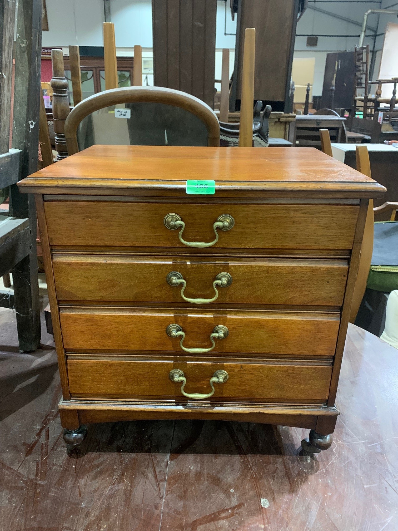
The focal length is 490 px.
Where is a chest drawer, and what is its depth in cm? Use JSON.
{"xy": [201, 224], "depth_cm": 68.2}
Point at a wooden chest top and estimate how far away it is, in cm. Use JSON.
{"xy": [202, 166], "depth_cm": 75.5}
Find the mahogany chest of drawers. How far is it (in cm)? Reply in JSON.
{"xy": [199, 283], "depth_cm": 71.5}
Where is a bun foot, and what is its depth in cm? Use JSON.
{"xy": [316, 443], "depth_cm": 79.3}
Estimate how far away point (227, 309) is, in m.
0.735
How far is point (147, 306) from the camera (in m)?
0.734
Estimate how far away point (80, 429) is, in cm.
80.5
